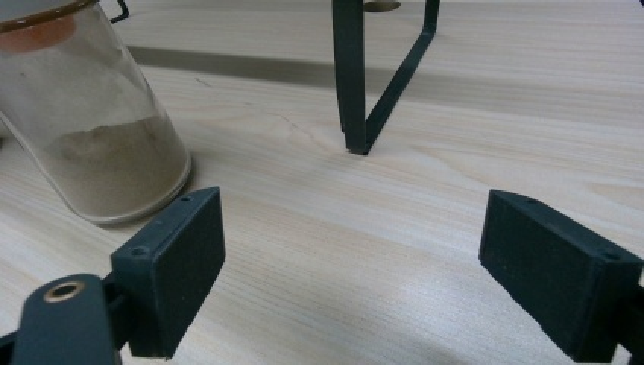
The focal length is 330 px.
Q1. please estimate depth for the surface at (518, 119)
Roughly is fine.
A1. 12 cm

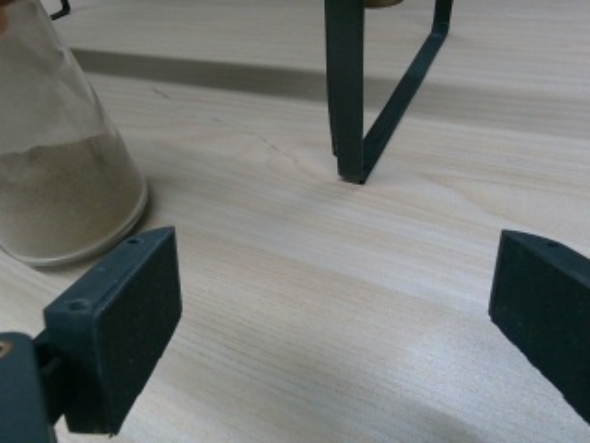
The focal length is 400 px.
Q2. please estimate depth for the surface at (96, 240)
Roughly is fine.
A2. 10 cm

